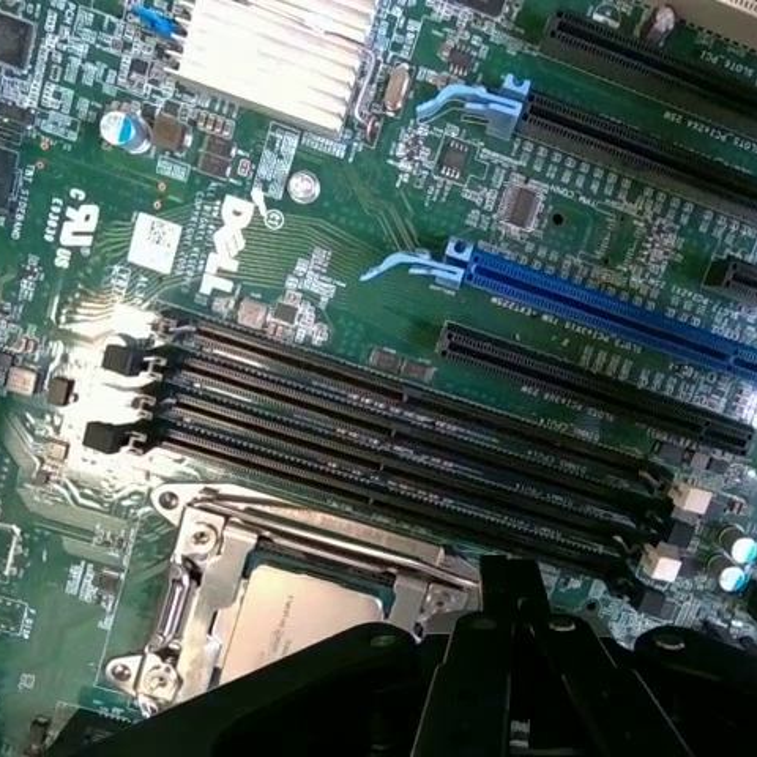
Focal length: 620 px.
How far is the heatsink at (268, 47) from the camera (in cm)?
14.1
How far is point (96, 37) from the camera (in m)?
0.150
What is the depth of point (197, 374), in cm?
16.1
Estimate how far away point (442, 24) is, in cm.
15.4
